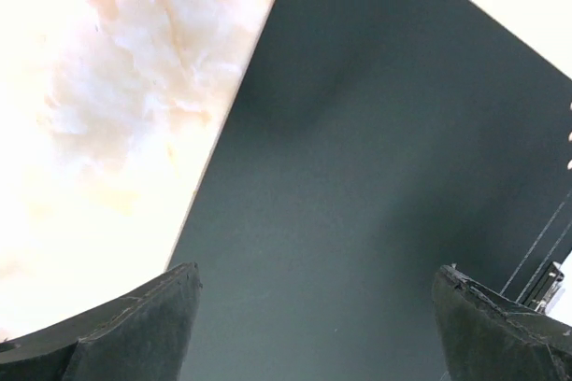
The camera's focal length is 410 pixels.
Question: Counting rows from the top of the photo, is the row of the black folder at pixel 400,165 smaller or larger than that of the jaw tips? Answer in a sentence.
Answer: The row number is smaller for the black folder at pixel 400,165.

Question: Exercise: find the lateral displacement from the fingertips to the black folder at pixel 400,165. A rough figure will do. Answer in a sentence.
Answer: Compared with the fingertips, the black folder at pixel 400,165 sits off to the side by 5 cm right.

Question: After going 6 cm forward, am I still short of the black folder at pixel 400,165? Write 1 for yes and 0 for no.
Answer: 1

